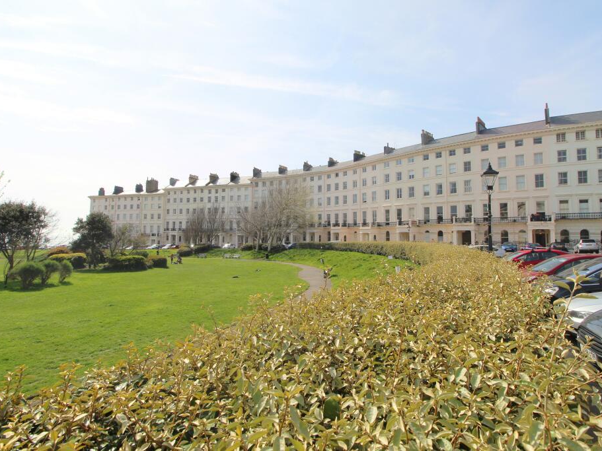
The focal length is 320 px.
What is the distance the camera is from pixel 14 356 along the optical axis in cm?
718

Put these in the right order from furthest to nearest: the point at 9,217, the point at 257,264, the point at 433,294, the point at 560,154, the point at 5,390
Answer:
the point at 560,154, the point at 257,264, the point at 9,217, the point at 433,294, the point at 5,390

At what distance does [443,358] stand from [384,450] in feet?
4.05

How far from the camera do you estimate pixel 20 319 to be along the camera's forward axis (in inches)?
419

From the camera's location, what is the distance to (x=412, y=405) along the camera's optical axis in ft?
5.48

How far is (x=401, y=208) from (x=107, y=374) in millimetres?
63687

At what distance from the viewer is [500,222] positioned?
50065 millimetres

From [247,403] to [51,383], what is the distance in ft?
18.9

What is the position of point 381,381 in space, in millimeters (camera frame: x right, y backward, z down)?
(587, -2313, 1136)

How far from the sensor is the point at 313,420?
1.69 meters

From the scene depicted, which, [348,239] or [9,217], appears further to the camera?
[348,239]

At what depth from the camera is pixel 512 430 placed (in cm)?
156

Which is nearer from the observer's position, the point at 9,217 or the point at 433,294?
the point at 433,294

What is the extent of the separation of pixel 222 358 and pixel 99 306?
12822 millimetres

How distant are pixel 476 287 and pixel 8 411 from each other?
6.10m

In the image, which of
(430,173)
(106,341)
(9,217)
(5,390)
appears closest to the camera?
(5,390)

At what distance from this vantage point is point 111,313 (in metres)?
11.6

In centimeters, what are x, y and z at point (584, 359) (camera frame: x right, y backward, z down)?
(187, -211, 89)

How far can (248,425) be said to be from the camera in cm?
176

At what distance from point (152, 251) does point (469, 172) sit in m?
60.7

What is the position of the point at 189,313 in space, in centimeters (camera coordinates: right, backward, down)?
(-396, -1124, 314)

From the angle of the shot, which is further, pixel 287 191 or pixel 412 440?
pixel 287 191

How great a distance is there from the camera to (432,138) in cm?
6226
